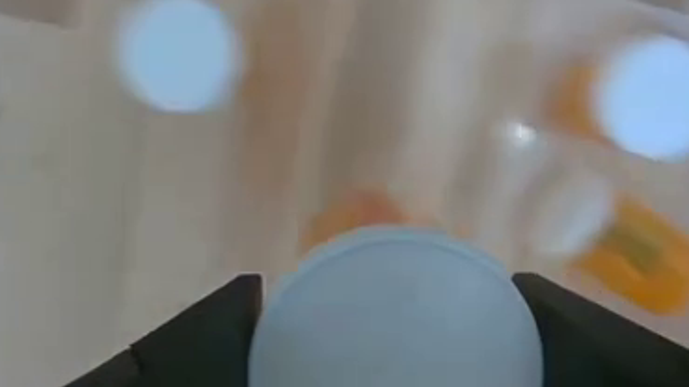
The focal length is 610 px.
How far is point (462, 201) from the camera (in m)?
0.30
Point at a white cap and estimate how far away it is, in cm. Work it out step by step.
Location: (660, 99)
Edge pixels: (643, 154), (681, 41)
Size in pixels = √((681 − 643)² + (154 − 41)²) = 119 px
True size ≈ 4.3 cm
Distance = focal length × true size / size in pixels = 610 × 4.3 / 119 = 22.0 cm
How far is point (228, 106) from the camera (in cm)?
29.8
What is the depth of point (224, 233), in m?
0.31
